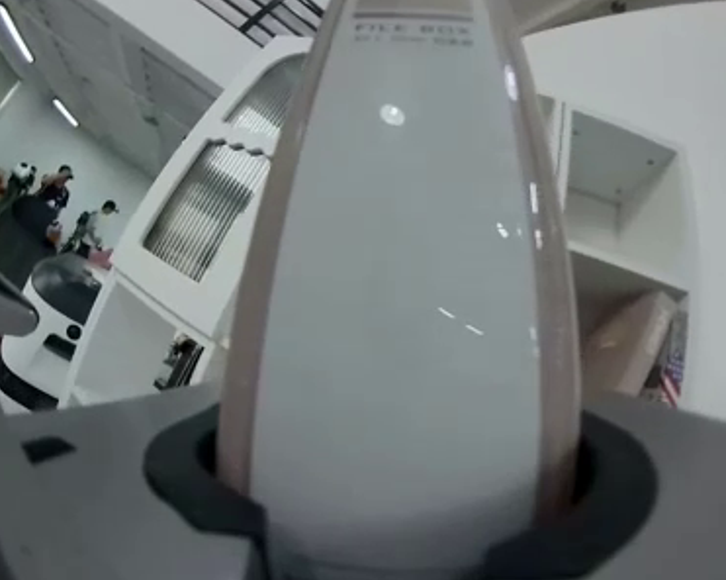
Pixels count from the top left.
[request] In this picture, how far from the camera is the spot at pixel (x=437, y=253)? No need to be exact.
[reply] About 6 cm.
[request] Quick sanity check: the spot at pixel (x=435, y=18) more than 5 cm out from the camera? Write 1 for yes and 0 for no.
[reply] 1
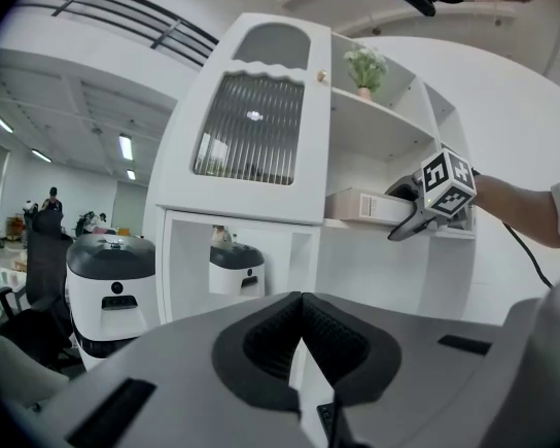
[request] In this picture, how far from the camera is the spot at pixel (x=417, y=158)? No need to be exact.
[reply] About 39 cm.
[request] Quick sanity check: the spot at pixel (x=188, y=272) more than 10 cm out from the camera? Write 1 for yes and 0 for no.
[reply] 1
